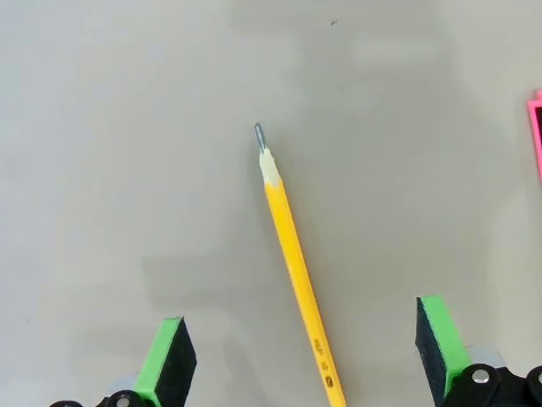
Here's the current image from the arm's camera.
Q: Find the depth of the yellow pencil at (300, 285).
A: about 17.2 cm
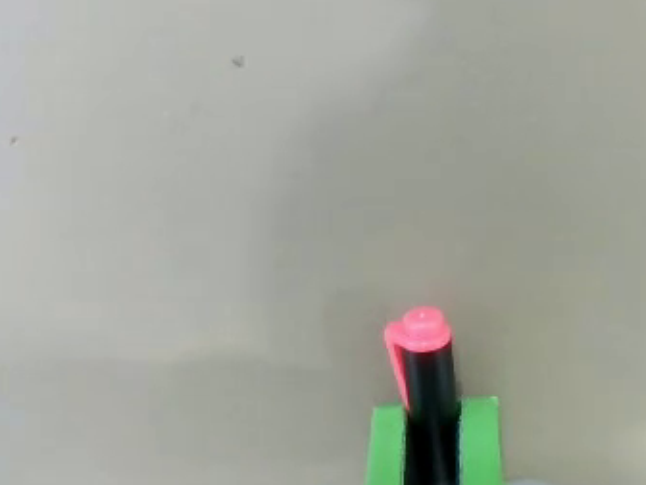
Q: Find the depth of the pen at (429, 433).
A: about 13.6 cm
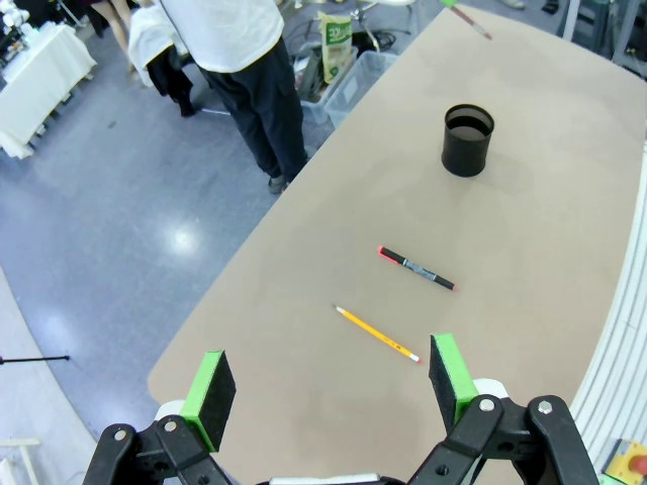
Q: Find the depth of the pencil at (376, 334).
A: about 52.5 cm
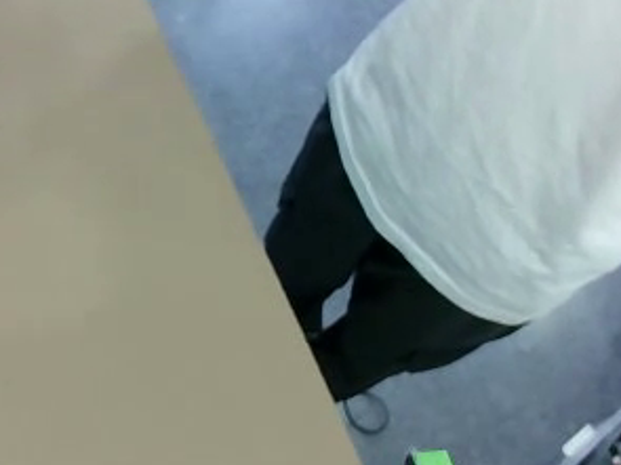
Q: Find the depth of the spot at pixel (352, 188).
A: about 82.3 cm
